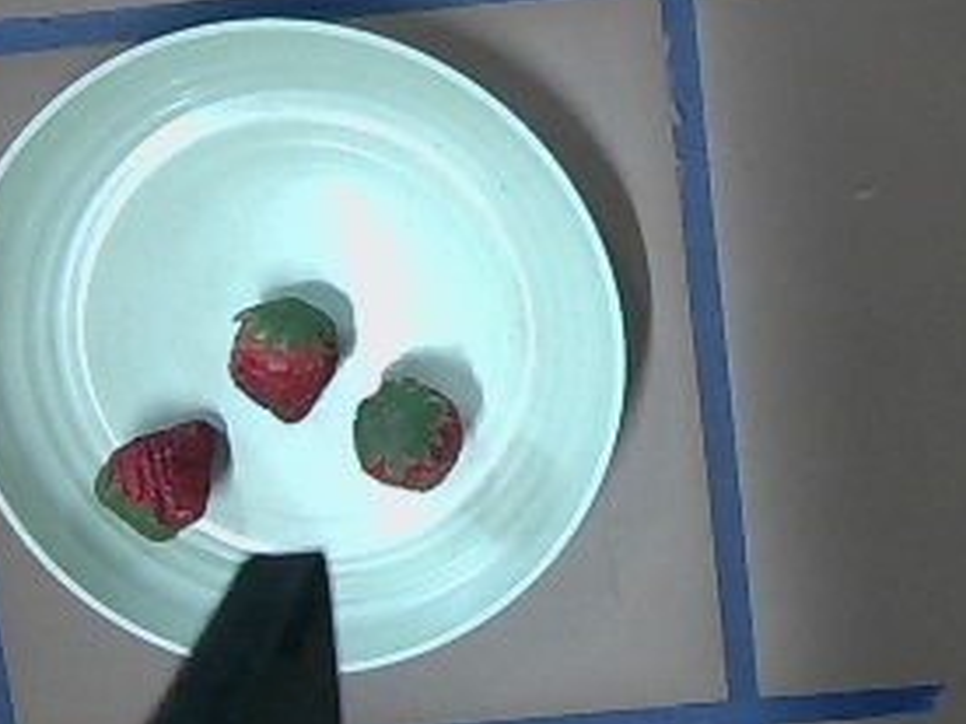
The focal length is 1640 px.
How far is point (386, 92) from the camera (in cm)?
48.3
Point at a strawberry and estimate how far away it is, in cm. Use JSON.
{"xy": [281, 365], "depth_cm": 47.0}
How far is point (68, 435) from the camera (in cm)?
50.3
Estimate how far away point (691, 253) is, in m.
0.50
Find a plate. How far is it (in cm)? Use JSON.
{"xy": [243, 162], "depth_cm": 49.3}
